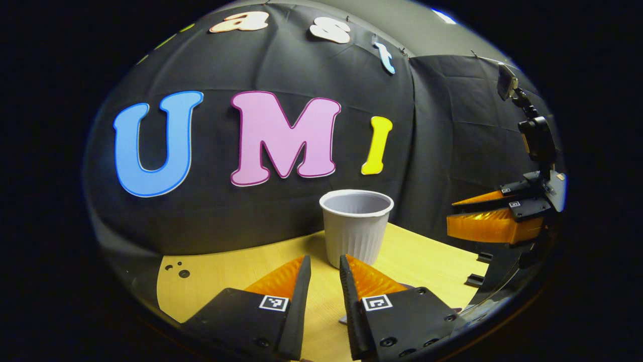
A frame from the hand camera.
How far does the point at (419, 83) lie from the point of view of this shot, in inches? About 27.5 inches from the camera.
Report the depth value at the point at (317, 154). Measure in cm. I'd estimate 50.3 centimetres.
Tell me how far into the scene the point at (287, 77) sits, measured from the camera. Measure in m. The camera is 0.357 metres from the point at (287, 77).
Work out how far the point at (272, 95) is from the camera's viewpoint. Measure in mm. I'd estimate 361 millimetres.
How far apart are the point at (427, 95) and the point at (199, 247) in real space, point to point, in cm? Around 144.3 centimetres.
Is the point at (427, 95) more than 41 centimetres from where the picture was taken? yes
